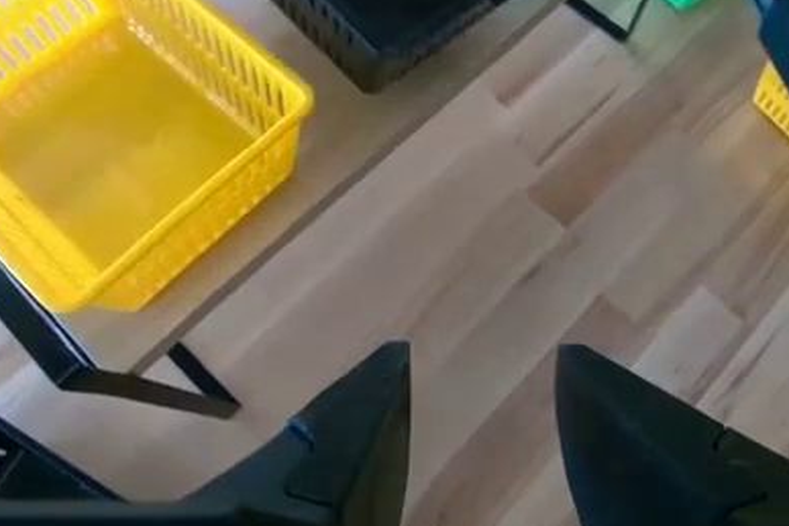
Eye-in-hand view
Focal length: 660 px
* **the yellow basket at [84, 113] fingertip range:** 27.1cm
